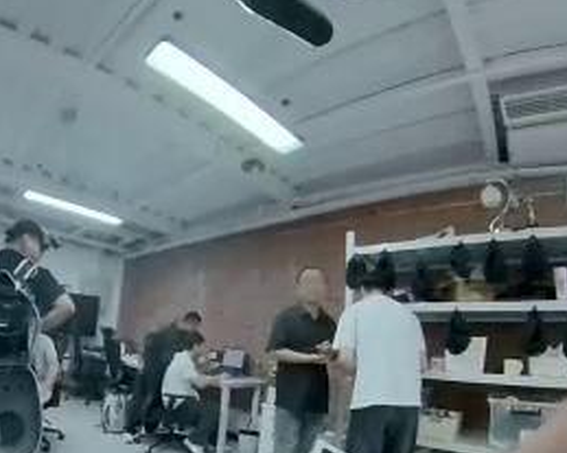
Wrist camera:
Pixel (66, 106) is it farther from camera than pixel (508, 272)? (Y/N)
Y
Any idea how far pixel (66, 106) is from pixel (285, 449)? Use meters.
3.21
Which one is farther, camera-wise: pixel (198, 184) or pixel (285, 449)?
pixel (198, 184)
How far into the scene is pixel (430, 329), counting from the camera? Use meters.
2.49
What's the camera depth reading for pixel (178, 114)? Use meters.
2.64
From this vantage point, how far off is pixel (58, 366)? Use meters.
2.07
